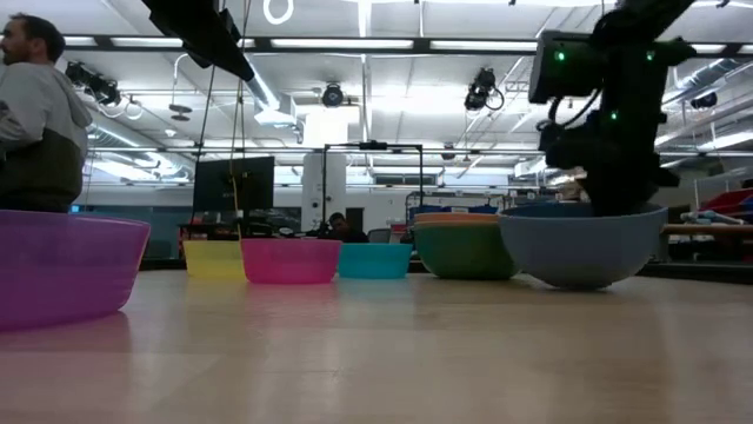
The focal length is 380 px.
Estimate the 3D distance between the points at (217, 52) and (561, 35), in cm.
35.5
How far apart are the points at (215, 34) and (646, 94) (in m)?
0.420
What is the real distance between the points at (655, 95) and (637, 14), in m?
0.082
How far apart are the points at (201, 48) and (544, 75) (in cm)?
33.9
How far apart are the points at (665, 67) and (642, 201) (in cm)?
13.6
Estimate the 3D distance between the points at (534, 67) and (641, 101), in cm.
11.1
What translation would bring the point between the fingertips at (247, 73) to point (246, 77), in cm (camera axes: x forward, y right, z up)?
0.8, -0.4, -0.1
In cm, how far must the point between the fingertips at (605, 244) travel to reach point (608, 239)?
1.1
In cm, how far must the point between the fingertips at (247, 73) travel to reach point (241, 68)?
1.2
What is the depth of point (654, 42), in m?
0.384
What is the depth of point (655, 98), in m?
0.383
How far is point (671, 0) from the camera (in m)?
0.373
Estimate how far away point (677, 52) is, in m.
0.385
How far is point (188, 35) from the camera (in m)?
0.346
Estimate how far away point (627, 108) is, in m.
0.387
